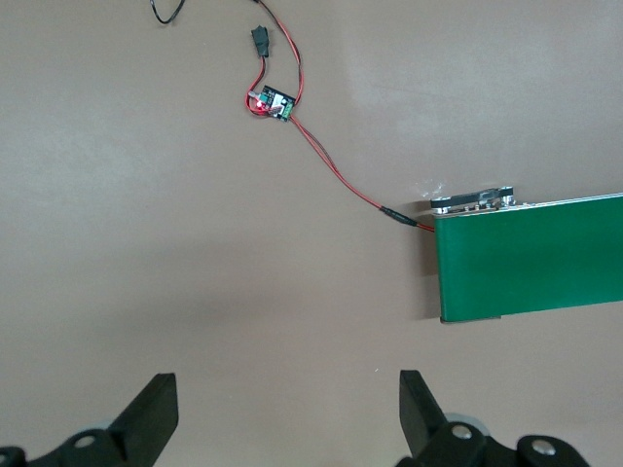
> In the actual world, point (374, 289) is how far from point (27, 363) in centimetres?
59.4cm
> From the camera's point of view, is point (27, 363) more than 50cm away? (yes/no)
yes
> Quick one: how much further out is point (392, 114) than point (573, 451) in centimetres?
45.3cm
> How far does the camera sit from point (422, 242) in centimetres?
58.2cm
